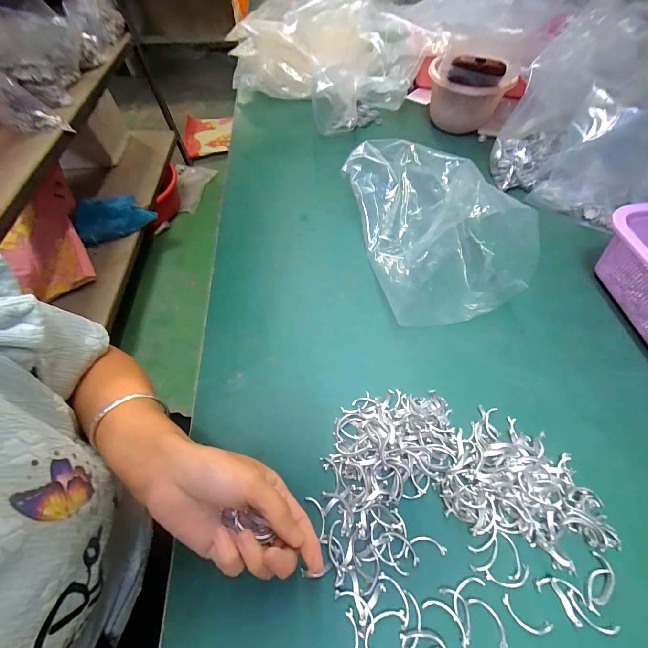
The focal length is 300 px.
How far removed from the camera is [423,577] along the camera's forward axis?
23.7 cm

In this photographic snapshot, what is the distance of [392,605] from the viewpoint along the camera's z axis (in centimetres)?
22.9

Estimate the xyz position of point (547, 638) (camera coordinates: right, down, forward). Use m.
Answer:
(0.167, 0.234, 0.220)

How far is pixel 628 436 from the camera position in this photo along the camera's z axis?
295mm

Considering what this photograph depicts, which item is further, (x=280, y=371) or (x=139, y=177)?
(x=139, y=177)

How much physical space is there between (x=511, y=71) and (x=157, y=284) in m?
1.33

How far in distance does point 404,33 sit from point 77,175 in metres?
1.47

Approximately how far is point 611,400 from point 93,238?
1.44m

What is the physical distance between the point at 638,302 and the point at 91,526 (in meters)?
0.60

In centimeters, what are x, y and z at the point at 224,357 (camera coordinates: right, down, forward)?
(-11.4, 3.8, 34.0)

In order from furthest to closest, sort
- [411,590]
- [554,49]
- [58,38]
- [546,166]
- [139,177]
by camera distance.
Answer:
1. [139,177]
2. [58,38]
3. [546,166]
4. [554,49]
5. [411,590]

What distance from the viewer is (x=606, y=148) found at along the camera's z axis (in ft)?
1.35

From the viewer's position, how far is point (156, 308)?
3.998ft

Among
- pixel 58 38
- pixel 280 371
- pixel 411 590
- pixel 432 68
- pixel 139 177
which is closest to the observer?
pixel 411 590

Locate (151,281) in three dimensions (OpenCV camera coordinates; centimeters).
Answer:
(-74.9, -18.3, 128.5)

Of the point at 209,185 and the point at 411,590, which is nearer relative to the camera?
the point at 411,590

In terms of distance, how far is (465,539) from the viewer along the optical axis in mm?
251

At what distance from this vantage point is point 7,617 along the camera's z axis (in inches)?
6.28

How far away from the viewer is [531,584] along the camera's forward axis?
0.773 ft

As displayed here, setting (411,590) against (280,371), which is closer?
(411,590)

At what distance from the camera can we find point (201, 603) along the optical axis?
0.23 m

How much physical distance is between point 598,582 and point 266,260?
1.548 ft

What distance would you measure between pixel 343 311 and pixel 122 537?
12.64 inches
